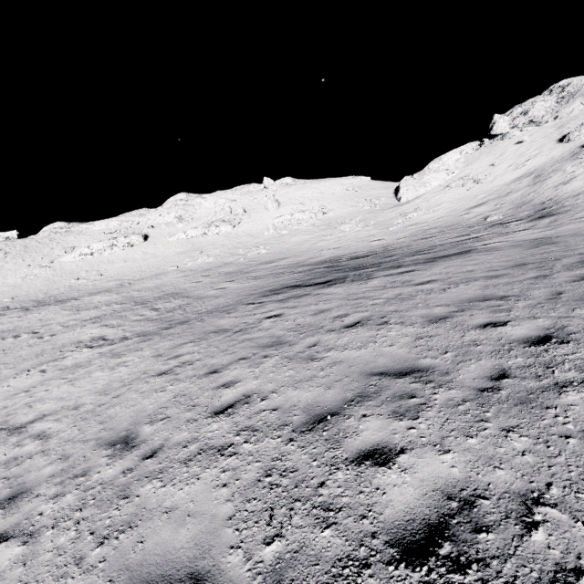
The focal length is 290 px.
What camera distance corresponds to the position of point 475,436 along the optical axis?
342cm

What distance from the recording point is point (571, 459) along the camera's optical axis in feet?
9.34

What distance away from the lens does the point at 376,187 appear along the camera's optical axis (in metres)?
58.2

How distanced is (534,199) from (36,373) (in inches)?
1530

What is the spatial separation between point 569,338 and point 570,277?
13.7ft

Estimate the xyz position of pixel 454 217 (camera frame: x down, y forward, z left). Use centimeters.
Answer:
(-815, 3200, -1785)

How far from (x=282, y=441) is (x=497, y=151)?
53.8m

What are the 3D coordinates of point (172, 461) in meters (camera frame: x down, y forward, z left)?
(2.80, 4.83, 1.97)

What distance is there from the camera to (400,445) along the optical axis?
3.62 metres

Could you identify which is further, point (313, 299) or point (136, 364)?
point (313, 299)

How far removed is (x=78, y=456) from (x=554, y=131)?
54.4m

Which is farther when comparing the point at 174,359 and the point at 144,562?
the point at 174,359

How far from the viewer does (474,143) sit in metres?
49.2

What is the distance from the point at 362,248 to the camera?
96.9ft

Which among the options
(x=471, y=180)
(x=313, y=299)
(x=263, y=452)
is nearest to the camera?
(x=263, y=452)

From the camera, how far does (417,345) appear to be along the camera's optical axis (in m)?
6.06

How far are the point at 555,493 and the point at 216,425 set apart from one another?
15.4 feet

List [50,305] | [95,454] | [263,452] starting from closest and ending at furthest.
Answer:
[263,452]
[95,454]
[50,305]

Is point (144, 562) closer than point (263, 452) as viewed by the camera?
Yes

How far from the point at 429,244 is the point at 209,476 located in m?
23.7

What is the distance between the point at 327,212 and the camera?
162ft

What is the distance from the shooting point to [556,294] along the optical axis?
269 inches

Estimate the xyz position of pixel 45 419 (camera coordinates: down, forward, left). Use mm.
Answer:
(3726, 8547, 7225)
